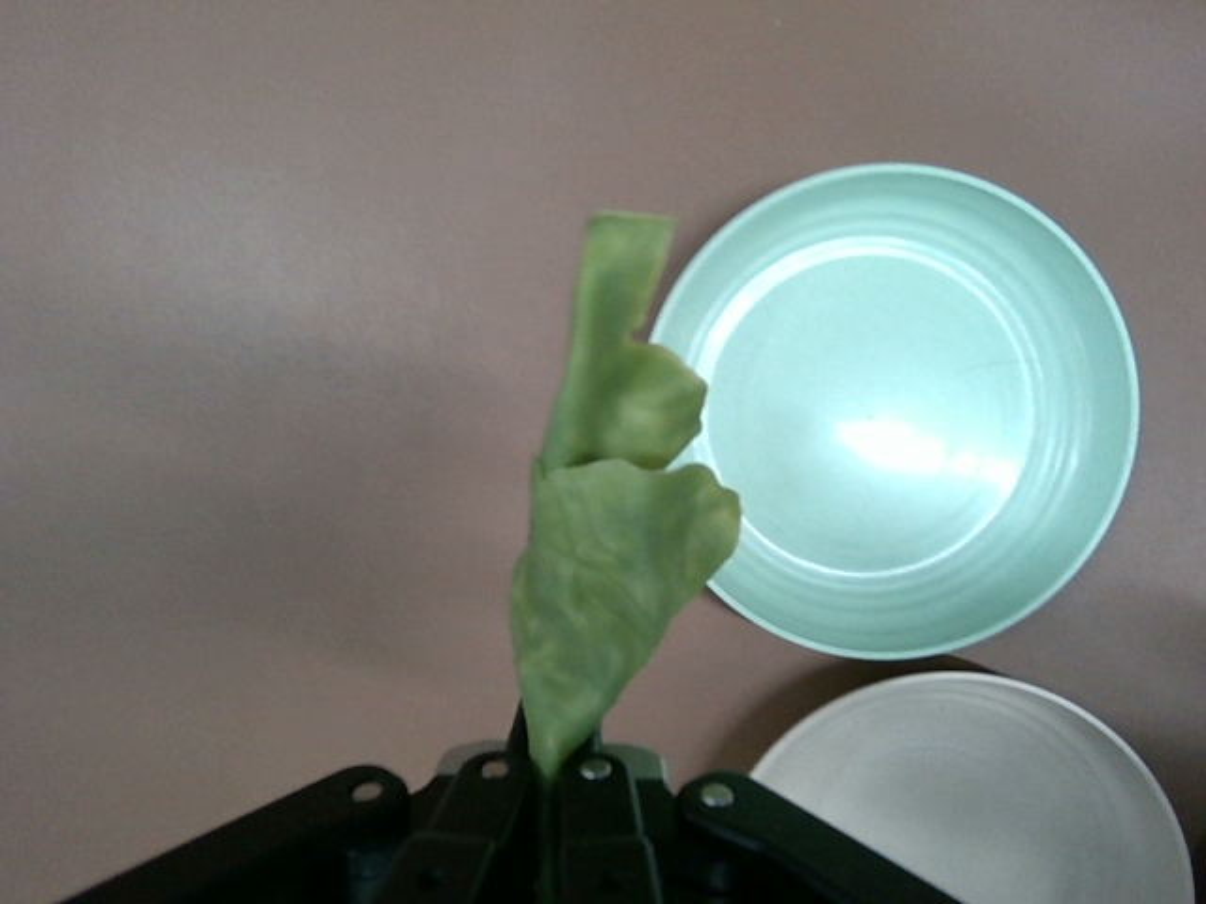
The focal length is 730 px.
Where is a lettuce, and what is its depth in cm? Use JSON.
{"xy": [607, 547], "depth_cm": 12.2}
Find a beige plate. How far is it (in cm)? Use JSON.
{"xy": [990, 801], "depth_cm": 32.1}
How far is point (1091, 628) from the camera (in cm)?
32.0
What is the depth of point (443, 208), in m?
0.318
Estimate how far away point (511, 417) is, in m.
0.323
